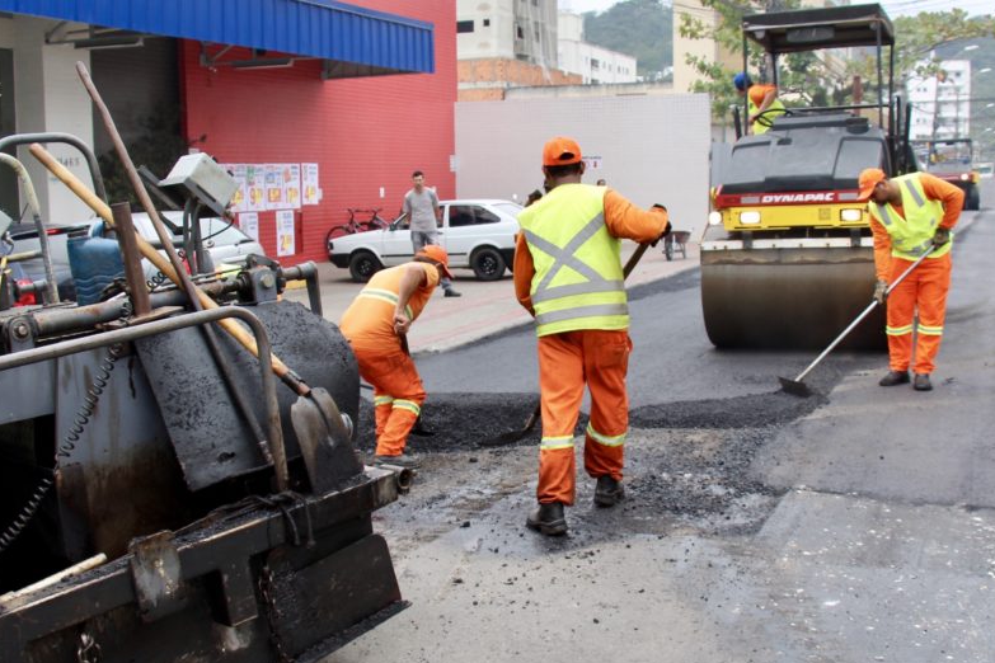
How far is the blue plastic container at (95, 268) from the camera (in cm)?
425.0
